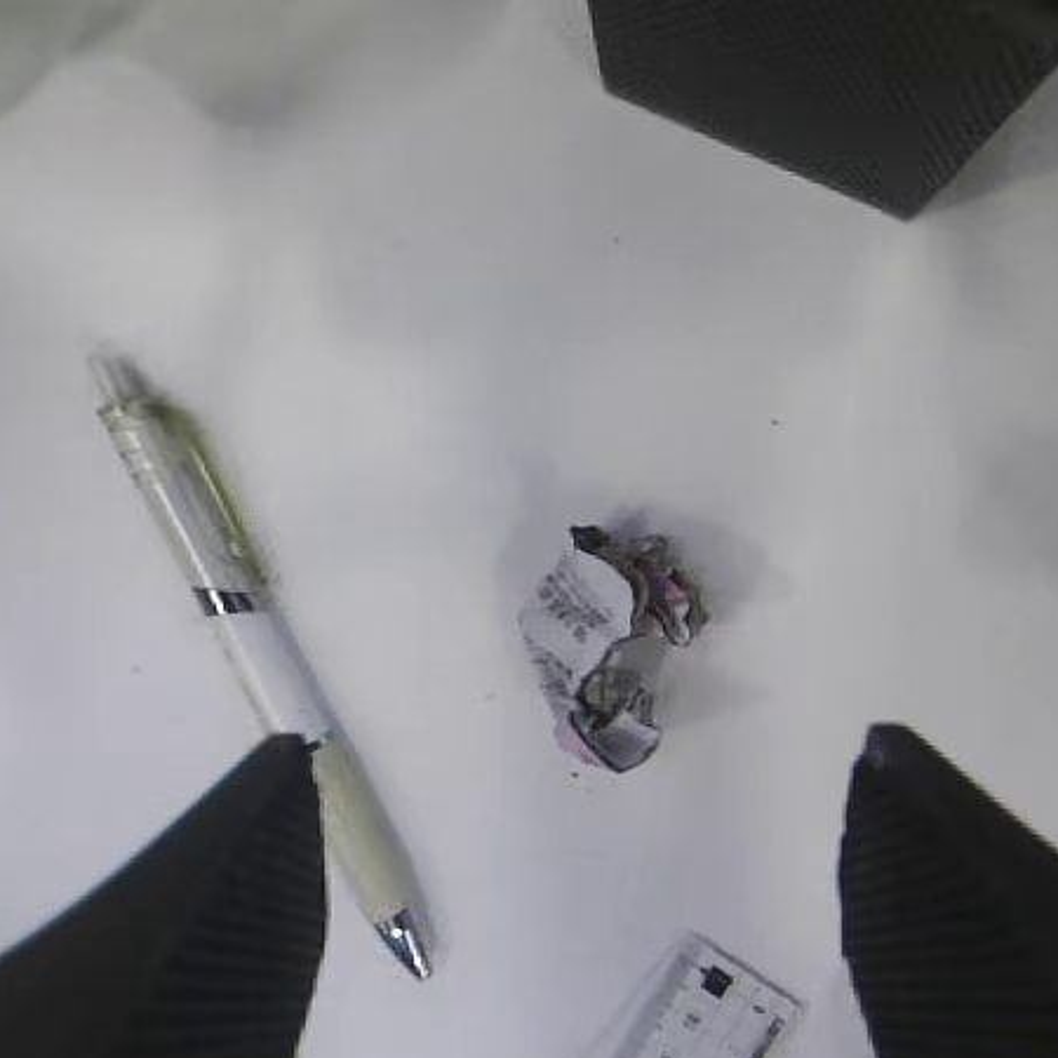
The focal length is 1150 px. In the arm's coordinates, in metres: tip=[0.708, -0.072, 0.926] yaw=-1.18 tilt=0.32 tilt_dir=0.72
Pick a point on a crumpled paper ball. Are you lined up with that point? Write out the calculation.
Crumpled paper ball: at (614, 640)
Spot straight below the gripper: (619, 587)
Error right in the picture ≈ -0.001 m
Error up in the picture ≈ -0.010 m
Picture right, in the arm's axes = (cos(yaw), sin(yaw)) = (cos(-1.18), sin(-1.18)) = (0.381, -0.925)
Picture up, in the arm's axes = (-sin(yaw), cos(yaw)) = (0.925, 0.381)
Move = error right × picture right + error up × picture up = -0.001 × (0.381, -0.925) + (-0.010) × (0.925, 0.381) = (-0.010, -0.003) m
Target = tip + move = (0.708, -0.072) + (-0.010, -0.003) = (0.698, -0.075) m
Distance to move = √((-0.010)² + (-0.003)²) = 0.010 m
Lined up (within 0.02 m)? 0.010 < 0.02, so yes
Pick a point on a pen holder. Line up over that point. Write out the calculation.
Pen holder: at (840, 83)
Spot straight below the gripper: (619, 587)
Error right in the picture ≈ 0.035 m
Error up in the picture ≈ 0.086 m
Picture right, in the arm's axes = (cos(yaw), sin(yaw)) = (cos(-1.18), sin(-1.18)) = (0.381, -0.925)
Picture up, in the arm's axes = (-sin(yaw), cos(yaw)) = (0.925, 0.381)
Move = error right × picture right + error up × picture up = 0.035 × (0.381, -0.925) + 0.086 × (0.925, 0.381) = (0.093, 0.000) m
Target = tip + move = (0.708, -0.072) + (0.093, 0.000) = (0.801, -0.072) m
Distance to move = √(0.093² + 0.000²) = 0.093 m
Lined up before the move (within 0.02 m)? 0.093 ≥ 0.02, so no
